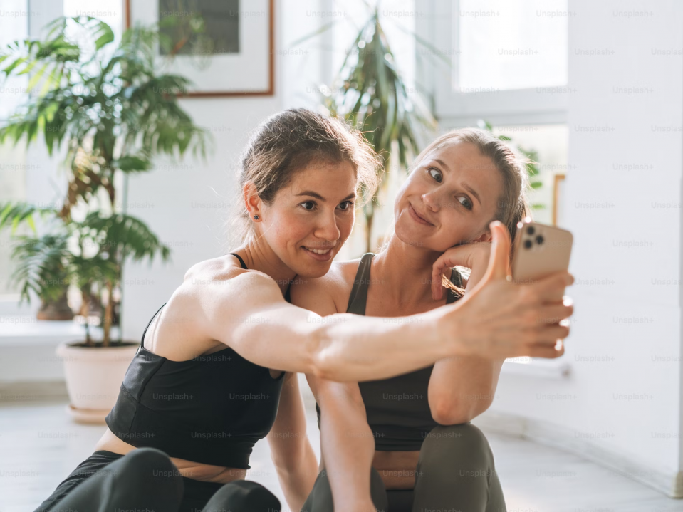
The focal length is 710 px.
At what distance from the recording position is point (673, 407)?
92.1 inches

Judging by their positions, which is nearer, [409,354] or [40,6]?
[409,354]

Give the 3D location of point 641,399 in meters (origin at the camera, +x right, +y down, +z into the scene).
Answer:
(1.05, 0.50, 2.48)

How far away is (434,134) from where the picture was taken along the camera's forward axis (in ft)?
12.0

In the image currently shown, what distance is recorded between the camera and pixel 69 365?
3192 mm

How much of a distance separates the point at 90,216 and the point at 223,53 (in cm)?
118

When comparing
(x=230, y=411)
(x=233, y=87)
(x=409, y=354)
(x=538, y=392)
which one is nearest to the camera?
(x=409, y=354)

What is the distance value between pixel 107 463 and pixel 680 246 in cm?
187

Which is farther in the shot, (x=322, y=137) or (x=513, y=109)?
(x=513, y=109)

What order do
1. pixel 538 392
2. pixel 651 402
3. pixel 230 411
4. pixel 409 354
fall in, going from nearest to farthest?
pixel 409 354 < pixel 230 411 < pixel 651 402 < pixel 538 392

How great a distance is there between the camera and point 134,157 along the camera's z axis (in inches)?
121

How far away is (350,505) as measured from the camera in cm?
109

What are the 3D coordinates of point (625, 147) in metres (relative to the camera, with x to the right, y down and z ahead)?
(1.01, -0.39, 2.53)

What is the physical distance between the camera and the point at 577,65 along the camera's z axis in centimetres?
278

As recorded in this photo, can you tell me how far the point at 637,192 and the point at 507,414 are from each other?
118 cm

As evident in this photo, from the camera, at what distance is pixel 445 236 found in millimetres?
1376

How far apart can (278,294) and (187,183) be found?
9.12ft

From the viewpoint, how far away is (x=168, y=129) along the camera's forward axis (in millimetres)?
3155

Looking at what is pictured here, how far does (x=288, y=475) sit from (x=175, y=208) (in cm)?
242

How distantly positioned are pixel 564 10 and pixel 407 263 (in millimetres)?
2398

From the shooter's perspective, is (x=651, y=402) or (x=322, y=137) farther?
(x=651, y=402)

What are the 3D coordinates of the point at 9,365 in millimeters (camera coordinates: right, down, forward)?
(-1690, 558, 3632)

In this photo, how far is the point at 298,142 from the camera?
1256 millimetres
